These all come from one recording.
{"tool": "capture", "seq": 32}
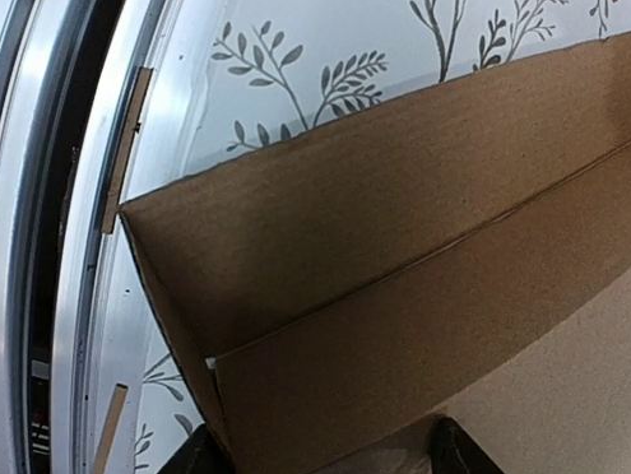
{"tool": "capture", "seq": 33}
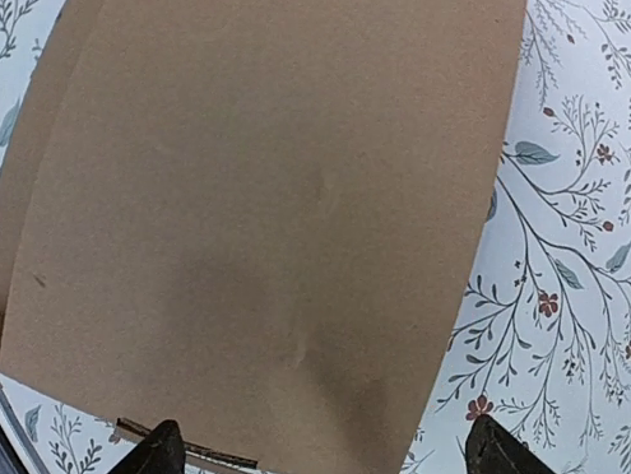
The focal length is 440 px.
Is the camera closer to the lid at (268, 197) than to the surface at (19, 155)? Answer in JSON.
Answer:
{"estimate": true}
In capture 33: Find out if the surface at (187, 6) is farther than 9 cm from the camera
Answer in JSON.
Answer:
{"estimate": true}
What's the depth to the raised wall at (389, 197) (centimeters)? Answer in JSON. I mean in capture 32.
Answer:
{"estimate_cm": 12.3}
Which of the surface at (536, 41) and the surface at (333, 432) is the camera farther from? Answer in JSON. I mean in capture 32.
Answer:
{"estimate": "surface at (536, 41)"}
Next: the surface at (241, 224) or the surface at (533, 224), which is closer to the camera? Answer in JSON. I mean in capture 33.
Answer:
{"estimate": "surface at (241, 224)"}
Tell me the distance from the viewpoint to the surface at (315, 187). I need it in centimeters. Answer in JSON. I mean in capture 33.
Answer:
{"estimate_cm": 16.0}
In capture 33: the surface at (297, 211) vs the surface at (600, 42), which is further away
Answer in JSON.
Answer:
{"estimate": "surface at (600, 42)"}
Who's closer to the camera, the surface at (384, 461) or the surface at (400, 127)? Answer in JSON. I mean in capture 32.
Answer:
{"estimate": "surface at (384, 461)"}
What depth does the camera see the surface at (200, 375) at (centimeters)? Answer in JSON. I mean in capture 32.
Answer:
{"estimate_cm": 10.1}
